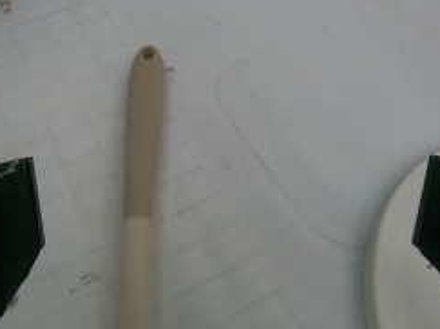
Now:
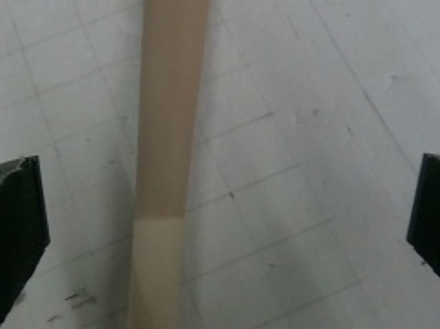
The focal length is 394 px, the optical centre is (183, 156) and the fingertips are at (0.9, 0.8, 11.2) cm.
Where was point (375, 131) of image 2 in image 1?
[262, 173]
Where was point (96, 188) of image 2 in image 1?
[100, 214]
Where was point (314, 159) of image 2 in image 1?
[227, 190]
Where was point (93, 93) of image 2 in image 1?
[96, 162]
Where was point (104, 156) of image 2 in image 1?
[104, 196]
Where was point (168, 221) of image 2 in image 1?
[142, 219]
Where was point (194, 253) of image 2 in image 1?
[158, 247]
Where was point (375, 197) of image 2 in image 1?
[264, 209]
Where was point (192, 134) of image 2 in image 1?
[155, 178]
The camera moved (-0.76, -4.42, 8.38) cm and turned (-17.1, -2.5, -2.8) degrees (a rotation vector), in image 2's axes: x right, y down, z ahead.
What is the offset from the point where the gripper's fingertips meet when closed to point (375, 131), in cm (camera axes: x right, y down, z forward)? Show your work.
In image 1: (262, 173)
Lens distortion: small
With the camera's turn undone = (262, 173) rotated by (17.1, 2.5, 2.8) degrees = (285, 57)
Shift in x = 285 - 375 = -90 px
Pixels from centre = 285 - 183 = 102 px
Depth = (focal length * move right - pixels from centre * move ahead) / shift = (394 * (-0.76) - 102 * 8.38) / (-90) = (-299.44 - 854.76) / (-90) = -1154.2 / (-90) = 12.8 cm
Right of the camera = (x - centre x) * depth / focal length = (375 - 183) * 12.8 / 394 = 6.2 cm
Down from the camera = (y - centre y) * depth / focal length = (131 - 156) * 12.8 / 394 = -0.8 cm
From the fingertips = (right, down, depth) - fingertips = (6.2, -0.8, 12.8) - (0.9, 0.8, 11.2) = (5.3, -1.6, 1.6) cm
Between the fingers? no
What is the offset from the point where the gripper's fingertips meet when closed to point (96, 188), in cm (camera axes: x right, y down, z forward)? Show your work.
In image 1: (100, 214)
Lens distortion: small
With the camera's turn undone = (100, 214) rotated by (17.1, 2.5, 2.8) degrees = (118, 92)
Shift in y = 92 - 188 = -96 px
Pixels from centre = 92 - 156 = -64 px
Depth = (focal length * move down - pixels from centre * move ahead) / shift = (394 * (-4.42) - (-64) * 8.38) / (-96) = (-1741.48 - (-536.32)) / (-96) = -1205.16 / (-96) = 12.6 cm
Right of the camera = (x - centre x) * depth / focal length = (96 - 183) * 12.6 / 394 = -2.8 cm
Down from the camera = (y - centre y) * depth / focal length = (188 - 156) * 12.6 / 394 = 1.0 cm
From the fingertips = (right, down, depth) - fingertips = (-2.8, 1.0, 12.6) - (0.9, 0.8, 11.2) = (-3.7, 0.2, 1.4) cm
Between the fingers? maybe
